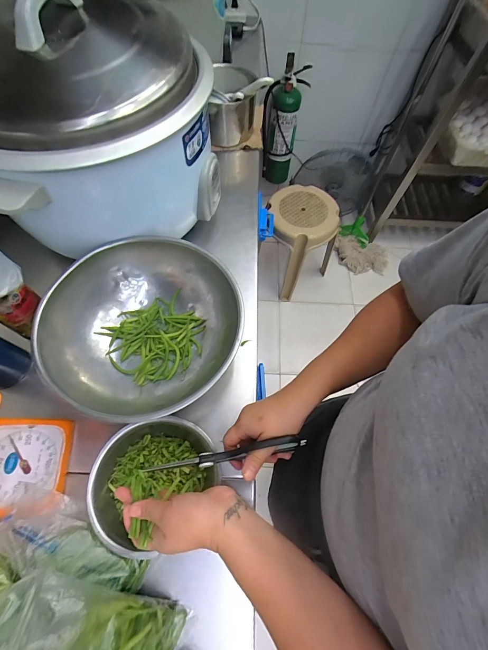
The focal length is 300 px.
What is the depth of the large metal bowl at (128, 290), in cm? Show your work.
Endpoints: (32, 329), (243, 329)
Actual span ≈ 36.1 cm
Span in pixels = 243 − 32 = 211 px
Distance from the camera = focal length × actual span / span in pixels = 300 × 36.1 / 211 = 51.3 cm
